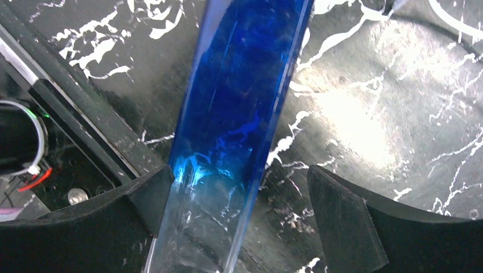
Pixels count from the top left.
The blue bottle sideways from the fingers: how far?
Left: 0.016 meters

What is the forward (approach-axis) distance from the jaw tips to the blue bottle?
0.024 meters

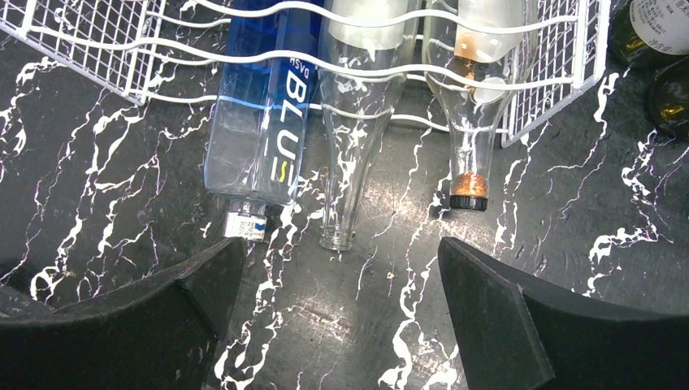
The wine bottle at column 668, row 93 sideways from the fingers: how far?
Right: 0.296 meters

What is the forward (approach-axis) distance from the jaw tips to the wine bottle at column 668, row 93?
0.189 meters

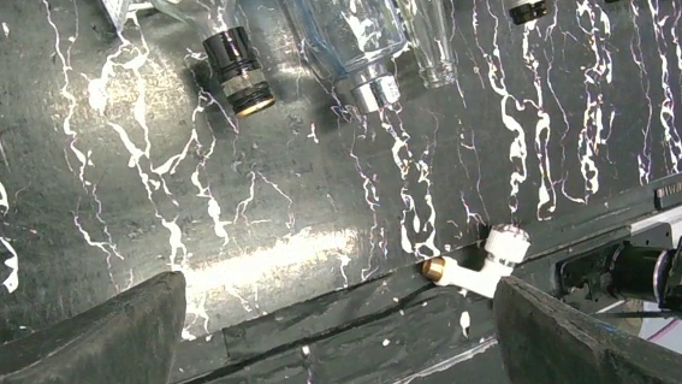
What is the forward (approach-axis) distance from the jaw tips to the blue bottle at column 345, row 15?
0.250 meters

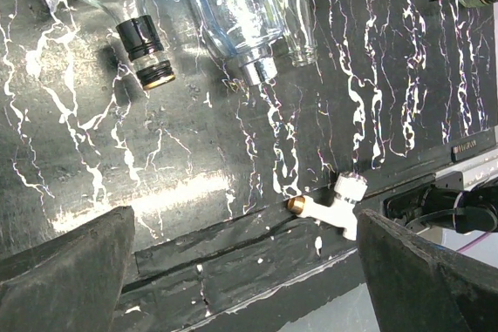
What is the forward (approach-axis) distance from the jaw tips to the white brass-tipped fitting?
0.206 meters

